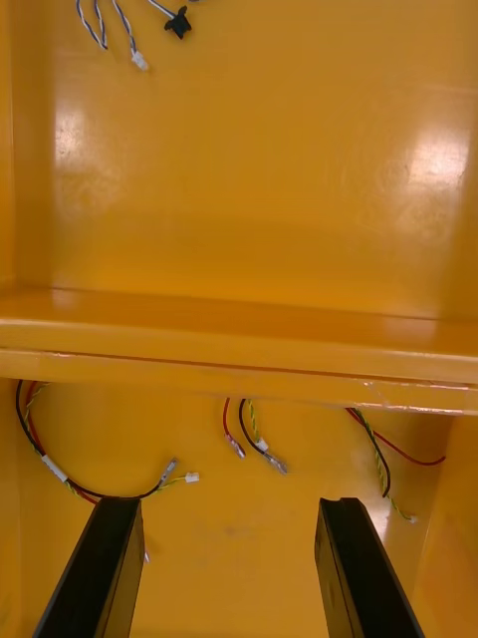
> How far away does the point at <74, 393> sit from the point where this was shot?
Looks like 26.2 cm.
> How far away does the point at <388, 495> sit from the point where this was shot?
Looks like 27.8 cm.
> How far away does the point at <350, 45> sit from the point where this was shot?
Looks like 21.7 cm.
